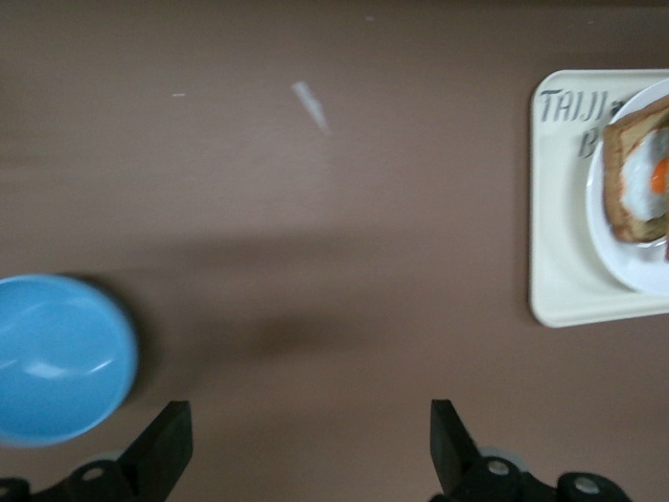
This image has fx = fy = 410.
Q1. How far left or right of the fingertips is the egg slice at [644, 169]?
A1. right by 0.302 meters

Q2. How far left or right of the fingertips is the blue bowl at [68, 347]?
A2. left by 0.224 meters

Q3. In the wrist camera image, does the gripper need to move up or down to point straight at the egg slice at [644, 169]?
A3. up

